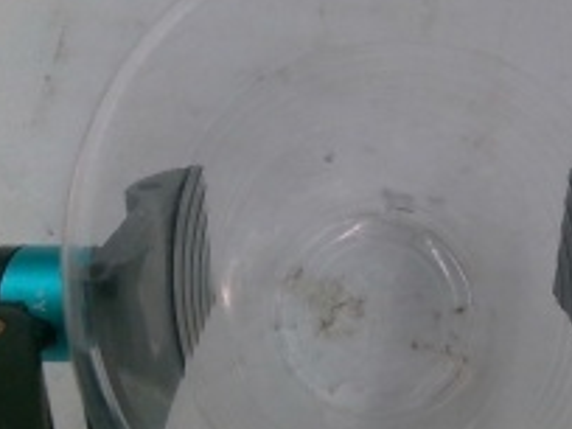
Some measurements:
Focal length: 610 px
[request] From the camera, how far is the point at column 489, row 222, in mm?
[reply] 140 mm
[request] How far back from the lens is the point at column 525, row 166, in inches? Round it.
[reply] 6 in
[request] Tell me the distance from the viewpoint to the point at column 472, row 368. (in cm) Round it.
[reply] 13 cm
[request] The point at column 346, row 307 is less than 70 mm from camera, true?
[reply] Nope
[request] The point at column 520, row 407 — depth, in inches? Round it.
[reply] 5 in
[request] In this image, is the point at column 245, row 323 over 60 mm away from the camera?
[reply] Yep
